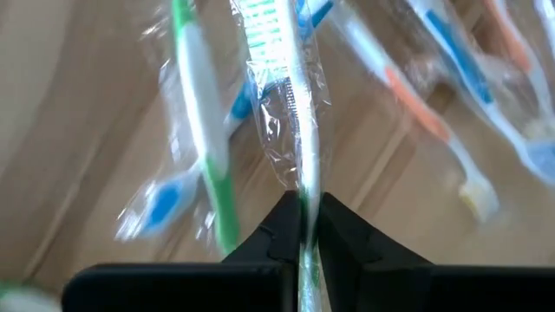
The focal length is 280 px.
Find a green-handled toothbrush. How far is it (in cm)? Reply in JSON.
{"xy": [203, 102], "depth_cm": 11.6}
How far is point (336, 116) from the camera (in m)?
0.138
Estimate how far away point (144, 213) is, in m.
0.124
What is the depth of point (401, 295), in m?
0.041
